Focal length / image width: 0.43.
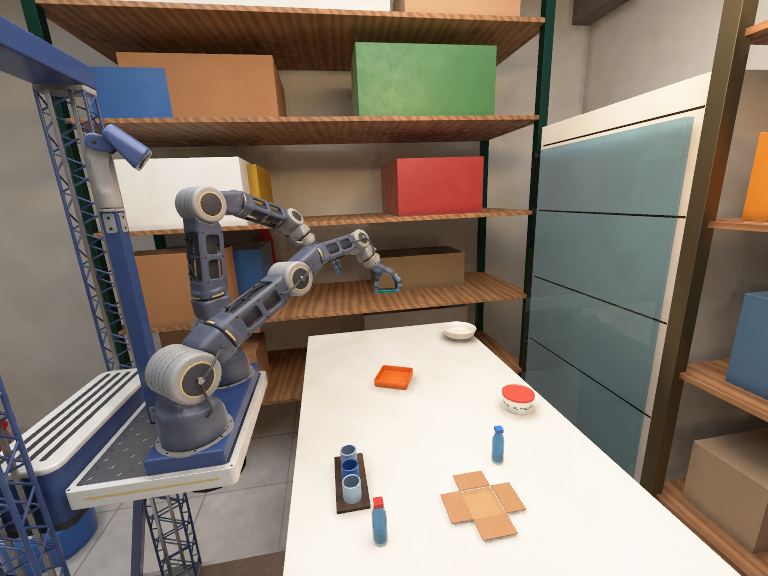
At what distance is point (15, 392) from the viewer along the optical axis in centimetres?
252.8

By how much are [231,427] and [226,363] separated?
8.95 inches

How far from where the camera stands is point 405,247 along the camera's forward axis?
2.755 metres

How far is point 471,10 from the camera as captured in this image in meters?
1.718

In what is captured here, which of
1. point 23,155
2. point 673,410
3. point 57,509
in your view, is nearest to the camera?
point 57,509

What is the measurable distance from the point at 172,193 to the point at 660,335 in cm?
215.7

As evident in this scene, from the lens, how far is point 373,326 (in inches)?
94.94

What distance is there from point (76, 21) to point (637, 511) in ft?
8.865

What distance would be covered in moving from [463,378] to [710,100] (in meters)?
1.151

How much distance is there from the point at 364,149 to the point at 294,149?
49.7 centimetres

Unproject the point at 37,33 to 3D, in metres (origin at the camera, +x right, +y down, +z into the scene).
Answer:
(-1.425, -1.047, 1.428)

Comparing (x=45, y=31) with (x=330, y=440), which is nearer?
(x=330, y=440)

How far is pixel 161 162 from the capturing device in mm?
1636

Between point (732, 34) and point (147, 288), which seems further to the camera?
point (147, 288)

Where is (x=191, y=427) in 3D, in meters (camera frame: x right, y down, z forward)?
(-0.409, 0.296, 0.737)

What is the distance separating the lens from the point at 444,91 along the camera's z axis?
69.68 inches

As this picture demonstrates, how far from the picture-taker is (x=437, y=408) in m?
1.194

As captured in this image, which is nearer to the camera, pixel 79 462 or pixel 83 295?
pixel 79 462

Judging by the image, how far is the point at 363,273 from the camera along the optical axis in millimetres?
2749

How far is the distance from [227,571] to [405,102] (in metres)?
2.211

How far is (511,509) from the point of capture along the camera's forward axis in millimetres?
794

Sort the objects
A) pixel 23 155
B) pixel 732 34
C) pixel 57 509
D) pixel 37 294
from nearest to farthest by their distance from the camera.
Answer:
pixel 57 509, pixel 732 34, pixel 23 155, pixel 37 294

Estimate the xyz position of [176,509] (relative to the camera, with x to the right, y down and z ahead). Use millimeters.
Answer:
(-1118, 1194, 1871)
